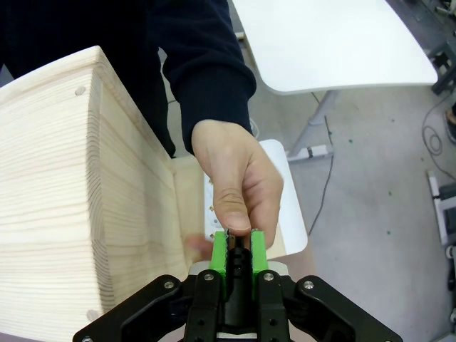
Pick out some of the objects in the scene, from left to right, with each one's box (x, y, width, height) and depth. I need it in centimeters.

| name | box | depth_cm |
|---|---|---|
| wooden box | [0, 47, 204, 295] | 13.3 |
| white table | [233, 0, 204, 161] | 58.9 |
| black cable | [421, 93, 35, 88] | 148.2 |

